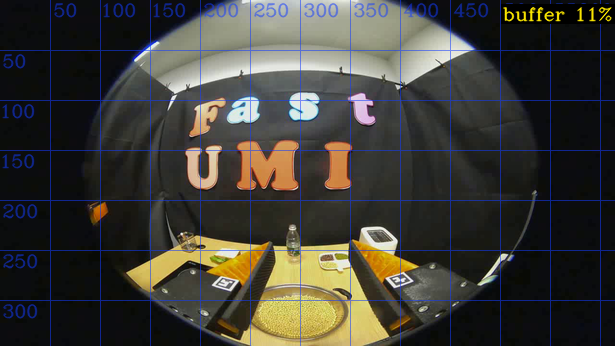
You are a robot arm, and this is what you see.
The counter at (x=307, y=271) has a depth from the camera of 0.506m.
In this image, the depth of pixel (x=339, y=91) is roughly 0.904m.
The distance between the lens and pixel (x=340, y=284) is 0.405m.
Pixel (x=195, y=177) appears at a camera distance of 0.773m.
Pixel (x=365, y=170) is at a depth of 0.872m.
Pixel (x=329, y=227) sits 0.837m from the camera.
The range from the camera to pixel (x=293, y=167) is 0.833m.
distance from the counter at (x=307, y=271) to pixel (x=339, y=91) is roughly 1.193m
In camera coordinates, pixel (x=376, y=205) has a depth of 0.859m.
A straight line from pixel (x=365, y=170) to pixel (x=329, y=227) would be 0.431m long.
